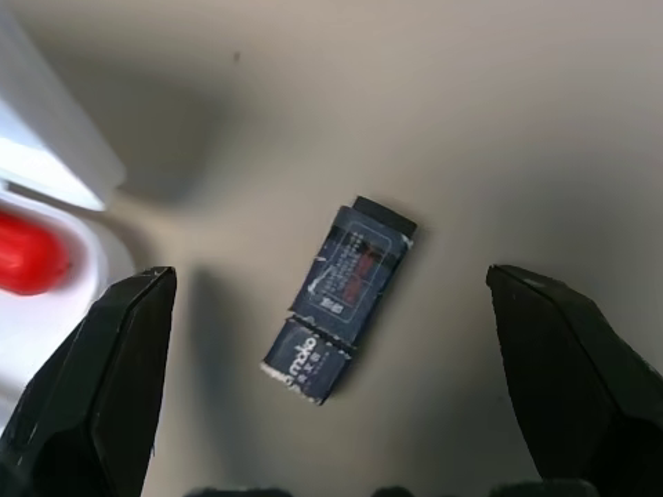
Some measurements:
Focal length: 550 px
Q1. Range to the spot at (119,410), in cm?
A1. 8.4 cm.

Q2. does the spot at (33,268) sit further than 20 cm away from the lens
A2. No.

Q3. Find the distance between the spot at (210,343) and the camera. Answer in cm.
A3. 12.7 cm.

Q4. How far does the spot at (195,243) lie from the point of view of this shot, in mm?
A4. 131 mm.

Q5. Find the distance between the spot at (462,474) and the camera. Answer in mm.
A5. 121 mm.

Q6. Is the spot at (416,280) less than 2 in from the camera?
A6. No.

